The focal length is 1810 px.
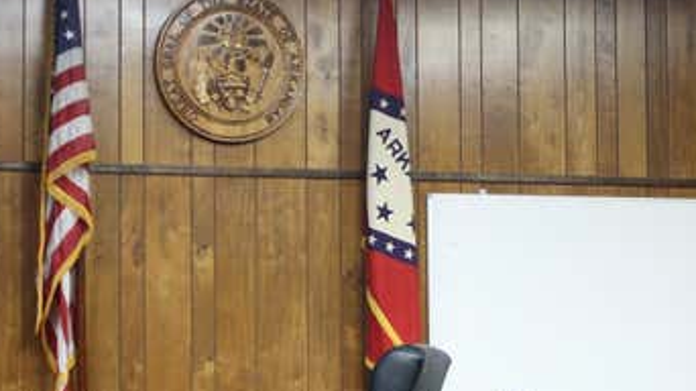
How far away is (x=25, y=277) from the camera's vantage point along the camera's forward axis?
747 cm

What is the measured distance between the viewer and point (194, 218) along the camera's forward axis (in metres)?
7.76

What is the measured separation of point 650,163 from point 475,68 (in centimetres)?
97

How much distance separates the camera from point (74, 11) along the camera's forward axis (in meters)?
7.50

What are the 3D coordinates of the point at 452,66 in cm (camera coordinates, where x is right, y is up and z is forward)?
(47, 59, 825)

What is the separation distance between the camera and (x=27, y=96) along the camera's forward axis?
24.8ft

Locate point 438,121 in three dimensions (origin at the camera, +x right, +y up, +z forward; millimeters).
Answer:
(408, 335, 8197)

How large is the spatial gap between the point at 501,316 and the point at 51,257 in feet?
6.98

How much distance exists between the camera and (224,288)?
778 cm

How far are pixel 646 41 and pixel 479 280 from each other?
1.43 metres

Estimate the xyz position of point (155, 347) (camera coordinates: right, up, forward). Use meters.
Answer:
(-0.82, -0.64, 7.64)

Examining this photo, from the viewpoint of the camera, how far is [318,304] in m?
7.91

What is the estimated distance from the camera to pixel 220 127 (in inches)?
309

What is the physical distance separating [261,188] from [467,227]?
98 centimetres

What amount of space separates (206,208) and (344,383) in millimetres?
983

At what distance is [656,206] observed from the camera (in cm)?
853

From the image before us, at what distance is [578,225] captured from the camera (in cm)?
838

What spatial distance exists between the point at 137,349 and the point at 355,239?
1101 millimetres
